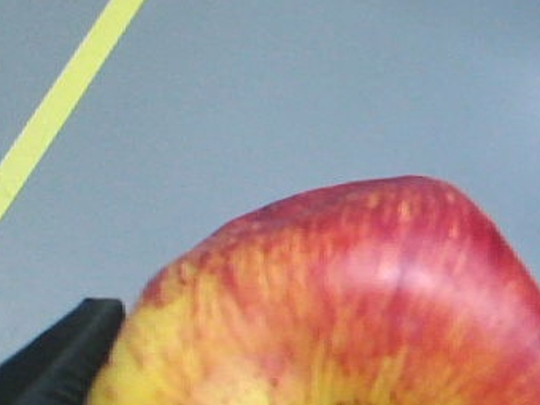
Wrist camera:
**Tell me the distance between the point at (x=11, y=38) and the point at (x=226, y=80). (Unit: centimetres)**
about 39.0 cm

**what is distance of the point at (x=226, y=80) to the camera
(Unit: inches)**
about 53.1 in

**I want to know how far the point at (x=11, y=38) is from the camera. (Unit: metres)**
about 1.428 m

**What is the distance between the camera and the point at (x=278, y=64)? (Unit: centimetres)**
about 134.3 cm

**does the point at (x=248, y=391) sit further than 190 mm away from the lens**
no

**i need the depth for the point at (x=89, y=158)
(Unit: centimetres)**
about 132.6 cm

